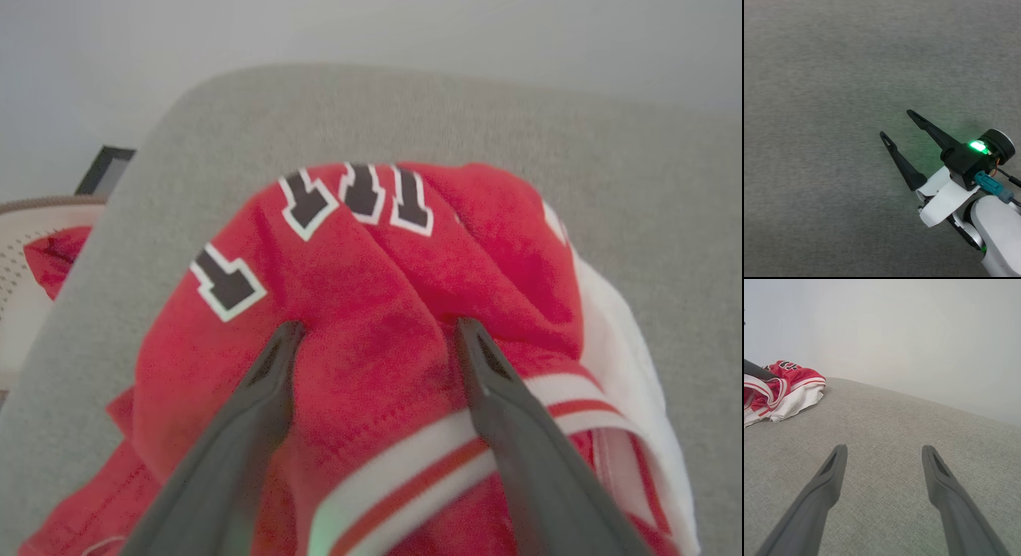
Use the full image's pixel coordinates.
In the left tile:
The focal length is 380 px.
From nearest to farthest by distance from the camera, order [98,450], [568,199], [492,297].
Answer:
[492,297] < [98,450] < [568,199]

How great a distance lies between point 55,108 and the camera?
2.017 ft

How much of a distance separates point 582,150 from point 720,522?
7.12 inches

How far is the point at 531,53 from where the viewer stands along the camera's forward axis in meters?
0.378

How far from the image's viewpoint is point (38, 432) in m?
0.160

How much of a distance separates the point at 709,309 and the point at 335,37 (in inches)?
16.63

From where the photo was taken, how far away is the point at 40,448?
0.156 meters

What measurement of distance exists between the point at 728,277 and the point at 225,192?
25.0cm

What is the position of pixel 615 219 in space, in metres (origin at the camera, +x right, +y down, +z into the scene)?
(0.121, -0.029, 0.180)

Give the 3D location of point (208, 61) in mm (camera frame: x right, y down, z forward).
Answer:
(-205, -274, 490)

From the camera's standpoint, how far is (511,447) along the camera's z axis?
2.73 inches

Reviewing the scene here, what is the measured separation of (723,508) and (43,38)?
821 mm

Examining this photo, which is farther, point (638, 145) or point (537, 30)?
point (537, 30)

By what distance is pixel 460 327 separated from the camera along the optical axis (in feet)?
0.321

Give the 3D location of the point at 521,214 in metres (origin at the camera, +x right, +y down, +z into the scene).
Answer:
(0.049, -0.021, 0.121)

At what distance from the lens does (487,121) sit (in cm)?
21.7

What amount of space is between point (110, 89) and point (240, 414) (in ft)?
2.277

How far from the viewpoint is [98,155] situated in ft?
2.376

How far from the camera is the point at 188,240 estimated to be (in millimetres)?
192

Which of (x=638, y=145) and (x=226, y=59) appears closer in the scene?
(x=638, y=145)

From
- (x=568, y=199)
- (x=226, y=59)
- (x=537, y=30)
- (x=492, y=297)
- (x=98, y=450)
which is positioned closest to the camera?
(x=492, y=297)

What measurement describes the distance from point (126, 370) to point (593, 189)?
239 millimetres

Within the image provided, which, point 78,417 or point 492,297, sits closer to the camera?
point 492,297
